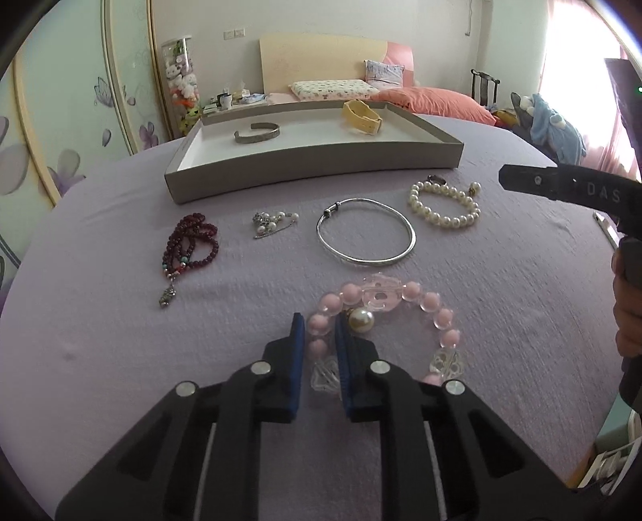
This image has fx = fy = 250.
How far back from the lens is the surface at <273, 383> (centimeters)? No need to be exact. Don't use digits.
Seven centimetres
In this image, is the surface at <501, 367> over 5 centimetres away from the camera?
Yes
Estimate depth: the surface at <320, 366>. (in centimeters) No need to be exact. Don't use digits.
Eleven centimetres
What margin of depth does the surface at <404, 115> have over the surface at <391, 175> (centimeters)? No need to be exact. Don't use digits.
Nine centimetres
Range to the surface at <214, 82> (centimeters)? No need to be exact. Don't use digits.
One hundred fifty-four centimetres
